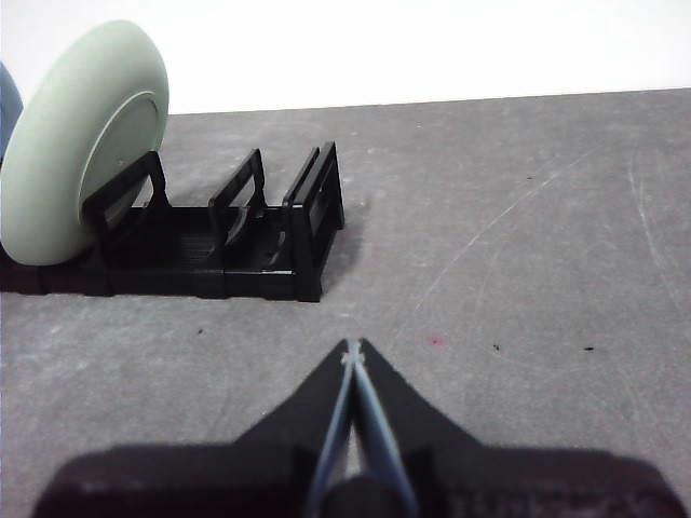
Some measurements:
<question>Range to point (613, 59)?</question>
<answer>0.686 m</answer>
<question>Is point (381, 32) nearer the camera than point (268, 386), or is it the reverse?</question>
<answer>point (268, 386)</answer>
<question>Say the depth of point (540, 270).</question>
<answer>0.360 m</answer>
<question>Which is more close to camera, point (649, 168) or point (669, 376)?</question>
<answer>point (669, 376)</answer>
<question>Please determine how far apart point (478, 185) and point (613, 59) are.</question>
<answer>0.370 m</answer>
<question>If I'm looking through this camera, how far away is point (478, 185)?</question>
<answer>0.490 m</answer>
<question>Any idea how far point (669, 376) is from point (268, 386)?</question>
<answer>0.226 m</answer>
